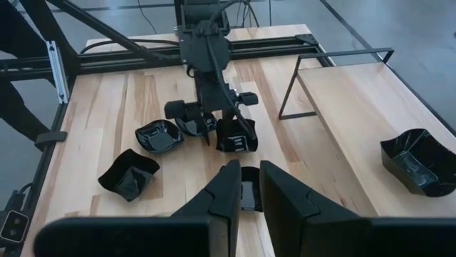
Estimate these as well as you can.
Along the gripper's axis, how far is the pointed black dish at (417, 159) ahead of the jaws? Measure in cm. ~18.9cm
Does the pointed black dish at (417, 159) sit on the left-hand side of the gripper in this picture? Yes or no? no
